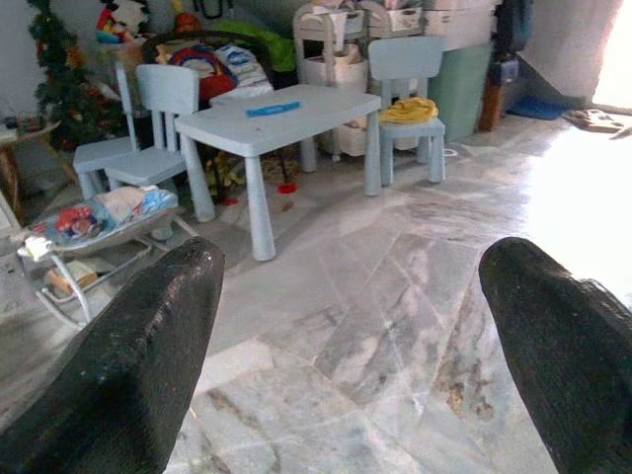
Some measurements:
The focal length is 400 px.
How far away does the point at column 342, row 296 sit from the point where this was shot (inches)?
Roughly 50.2 in.
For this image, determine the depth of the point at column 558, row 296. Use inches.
Roughly 2.9 in.
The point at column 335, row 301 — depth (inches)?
Roughly 49.6 in.
